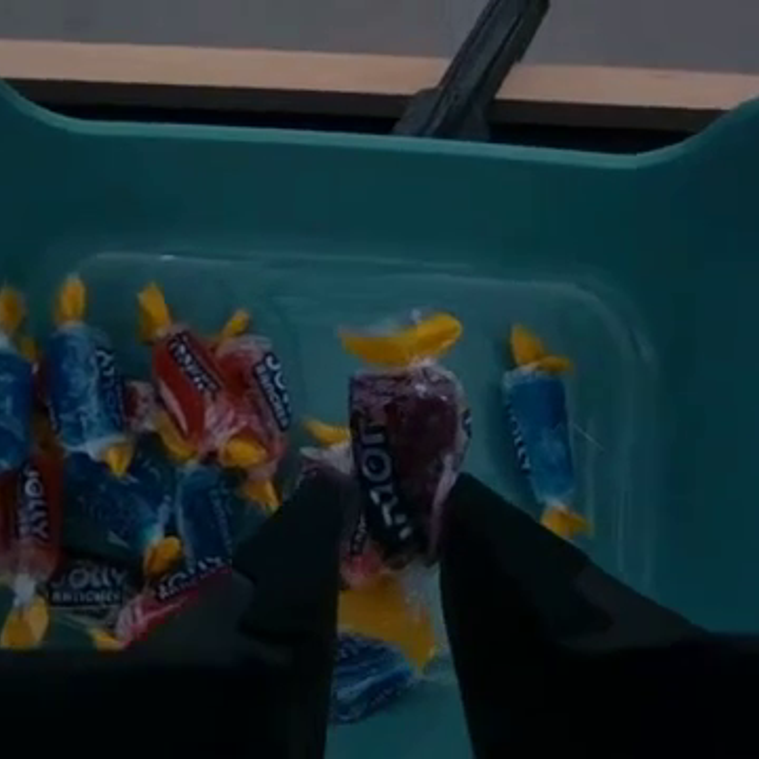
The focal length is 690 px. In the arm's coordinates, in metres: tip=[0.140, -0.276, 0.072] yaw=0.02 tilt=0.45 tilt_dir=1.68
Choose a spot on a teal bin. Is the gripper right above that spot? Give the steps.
Teal bin: at (732, 264)
Going straight down, the gripper lands at: (371, 499)
Gap right in the picture ≈ 0.082 m
Gap up in the picture ≈ 0.048 m
Picture right, in the arm's axes = (cos(yaw), sin(yaw)) = (cos(0.02), sin(0.02)) = (1.000, 0.020)
Picture up, in the arm's axes = (-sin(yaw), cos(yaw)) = (-0.020, 1.000)
Move = gap right × picture right + gap up × picture up = 0.082 × (1.000, 0.020) + 0.048 × (-0.020, 1.000) = (0.081, 0.050) m
New position = tip + move = (0.140, -0.276) + (0.081, 0.050) = (0.221, -0.226) m
Distance to move = √(0.081² + 0.050²) = 0.095 m
Lined up (within 0.02 m)? 0.095 ≥ 0.02, so no
